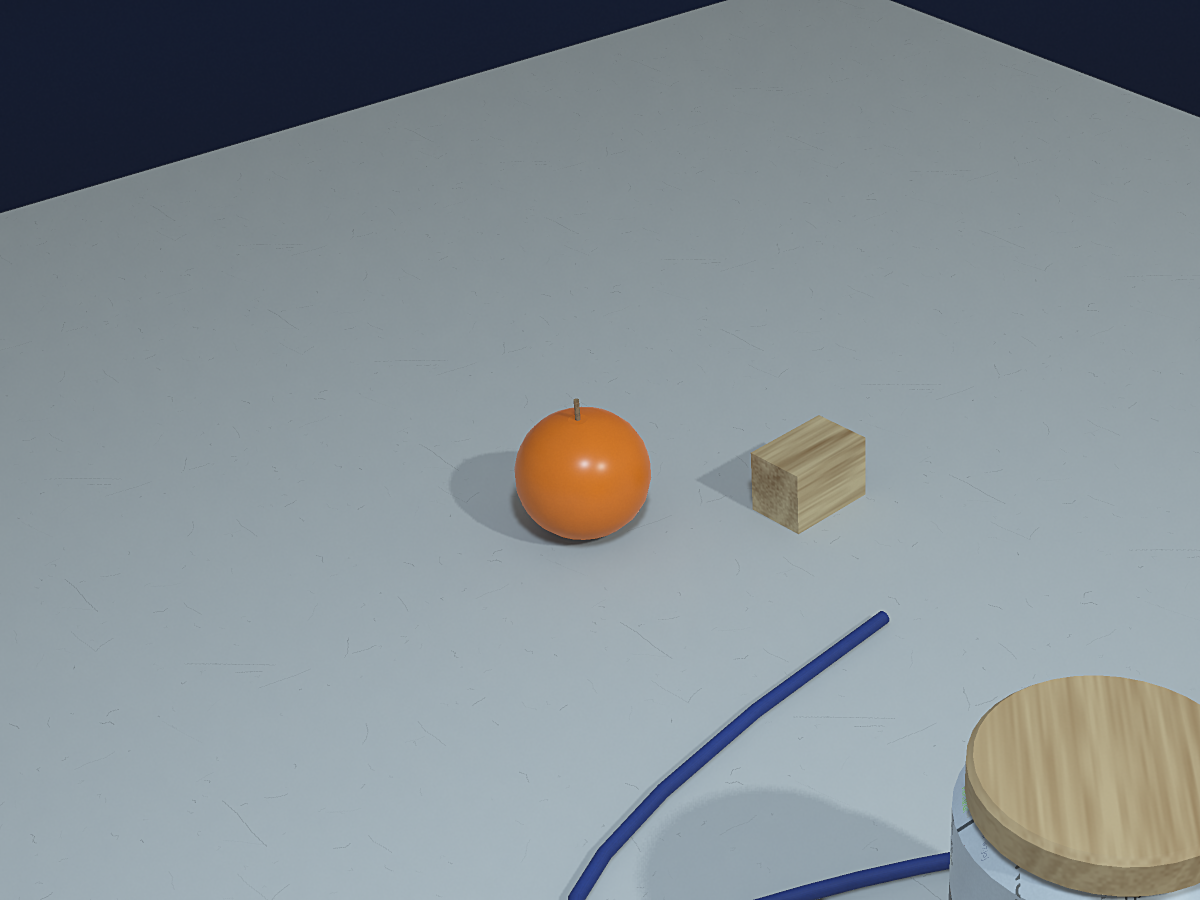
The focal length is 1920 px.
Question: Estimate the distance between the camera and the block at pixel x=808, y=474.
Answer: About 0.860 m.

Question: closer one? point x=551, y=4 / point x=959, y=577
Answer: Point x=959, y=577.

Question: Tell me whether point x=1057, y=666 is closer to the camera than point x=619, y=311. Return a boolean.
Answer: True

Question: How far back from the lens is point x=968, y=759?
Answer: About 0.560 m.

